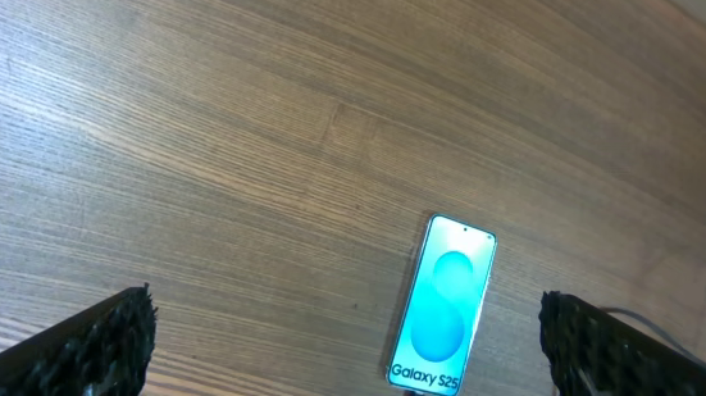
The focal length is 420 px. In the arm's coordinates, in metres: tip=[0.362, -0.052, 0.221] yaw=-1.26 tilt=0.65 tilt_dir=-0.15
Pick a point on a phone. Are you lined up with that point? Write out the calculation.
Phone: at (445, 304)
Where the gripper would land if lowered vertically: (256, 243)
Gap right in the image ≈ 0.160 m
Gap up in the image ≈ -0.055 m
Image right, in the arm's axes = (cos(yaw), sin(yaw)) = (cos(-1.26), sin(-1.26)) = (0.306, -0.952)
Image up, in the arm's axes = (-sin(yaw), cos(yaw)) = (0.952, 0.306)
Move = gap right · image right + gap up · image up = 0.160 · (0.306, -0.952) + (-0.055) · (0.952, 0.306) = (-0.003, -0.169) m
Goal = tip + move = (0.362, -0.052) + (-0.003, -0.169) = (0.359, -0.221) m
Distance to move = √((-0.003)² + (-0.169)²) = 0.169 m
Lined up (within 0.02 m)? 0.169 ≥ 0.02, so no
